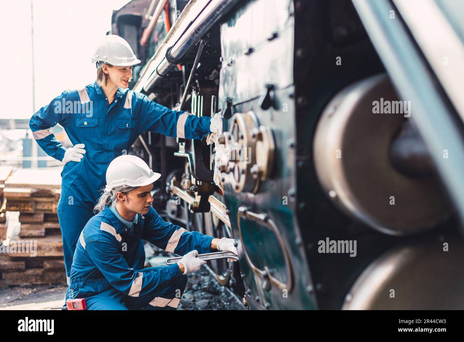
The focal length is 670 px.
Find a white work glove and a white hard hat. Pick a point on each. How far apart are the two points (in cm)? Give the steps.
White work glove: pixel (215, 128), depth ≈ 342.7 cm
White hard hat: pixel (128, 173), depth ≈ 336.0 cm
Gap in the image plane ≈ 49.1 cm
Depth gap = 342.7 - 336.0 = 6.7 cm
Distance = √(gap in the image plane² + depth gap²) = √(49.1² + 6.7²) = 49.6 cm
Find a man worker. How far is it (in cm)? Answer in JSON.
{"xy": [124, 242], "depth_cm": 344.9}
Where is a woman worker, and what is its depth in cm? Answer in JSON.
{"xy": [103, 135], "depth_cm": 377.5}
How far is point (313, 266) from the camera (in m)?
2.431
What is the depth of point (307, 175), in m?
2.404
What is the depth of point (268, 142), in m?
2.481
